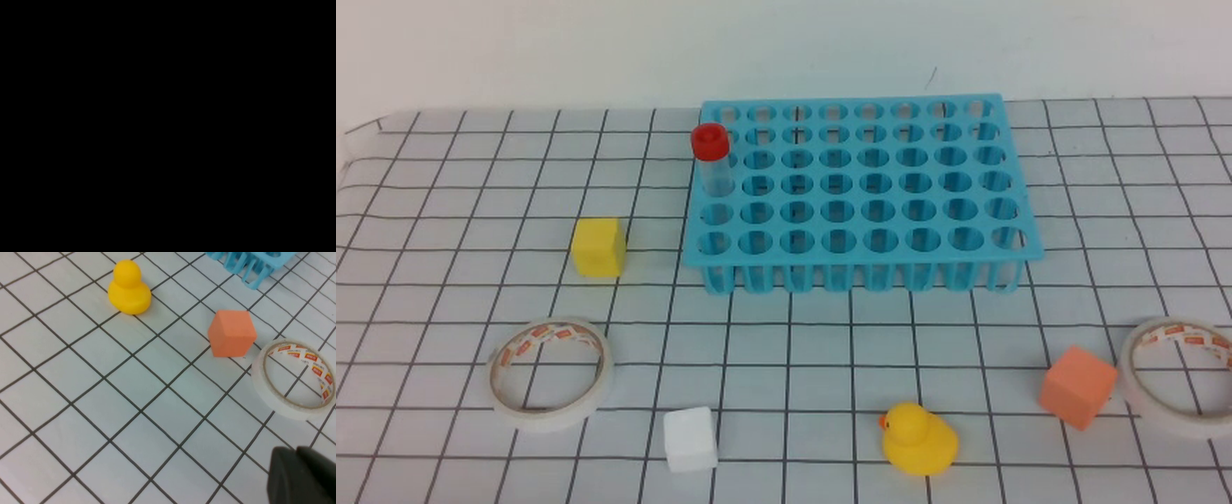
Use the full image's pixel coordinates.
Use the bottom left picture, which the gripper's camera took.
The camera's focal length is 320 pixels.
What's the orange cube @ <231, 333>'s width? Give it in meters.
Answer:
0.054 m
